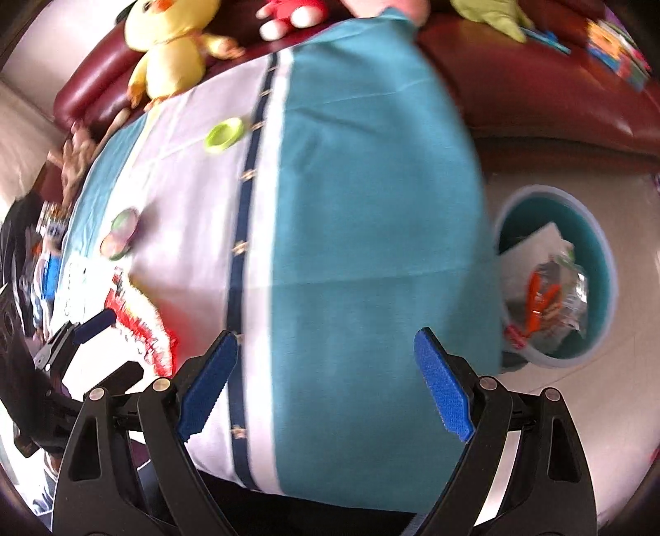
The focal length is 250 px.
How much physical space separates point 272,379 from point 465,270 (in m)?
0.18

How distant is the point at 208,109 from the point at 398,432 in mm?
527

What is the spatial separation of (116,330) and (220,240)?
219mm

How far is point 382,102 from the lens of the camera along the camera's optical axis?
0.832 ft

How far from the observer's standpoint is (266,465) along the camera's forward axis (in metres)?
0.17

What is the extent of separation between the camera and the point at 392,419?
16.2cm

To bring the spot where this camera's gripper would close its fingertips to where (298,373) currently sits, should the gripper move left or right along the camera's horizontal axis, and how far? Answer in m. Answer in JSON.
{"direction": "left", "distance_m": 0.024}

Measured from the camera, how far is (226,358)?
97 millimetres

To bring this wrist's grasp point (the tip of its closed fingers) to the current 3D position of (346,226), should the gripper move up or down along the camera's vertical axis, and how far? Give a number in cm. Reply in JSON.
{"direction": "up", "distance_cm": 7.1}

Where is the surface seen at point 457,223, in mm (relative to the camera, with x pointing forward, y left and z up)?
(189, -109, 36)

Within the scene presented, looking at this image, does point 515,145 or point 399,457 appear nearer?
point 399,457

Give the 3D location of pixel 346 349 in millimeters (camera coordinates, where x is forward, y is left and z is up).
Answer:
(187, -16, -64)

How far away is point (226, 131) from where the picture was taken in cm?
30.7

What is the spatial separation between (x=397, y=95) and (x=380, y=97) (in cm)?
2.2

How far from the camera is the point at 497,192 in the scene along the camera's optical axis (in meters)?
0.66

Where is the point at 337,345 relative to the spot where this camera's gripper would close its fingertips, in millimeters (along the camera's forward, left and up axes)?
(61, -8, -25)

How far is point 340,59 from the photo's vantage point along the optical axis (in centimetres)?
30.6

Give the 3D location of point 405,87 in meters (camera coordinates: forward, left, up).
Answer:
(0.244, -0.098, 0.220)

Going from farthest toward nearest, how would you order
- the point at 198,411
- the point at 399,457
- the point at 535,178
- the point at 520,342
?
the point at 535,178 → the point at 520,342 → the point at 399,457 → the point at 198,411

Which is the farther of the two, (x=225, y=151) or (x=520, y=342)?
(x=225, y=151)

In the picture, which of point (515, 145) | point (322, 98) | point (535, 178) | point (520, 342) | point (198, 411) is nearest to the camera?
point (198, 411)

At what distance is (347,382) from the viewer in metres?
0.18

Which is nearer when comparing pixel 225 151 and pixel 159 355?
pixel 159 355

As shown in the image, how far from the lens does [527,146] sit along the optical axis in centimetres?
42.7

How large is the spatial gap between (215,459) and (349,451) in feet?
0.46

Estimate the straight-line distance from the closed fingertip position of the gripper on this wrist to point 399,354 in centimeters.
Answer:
7.7

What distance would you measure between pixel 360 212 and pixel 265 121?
0.20 meters
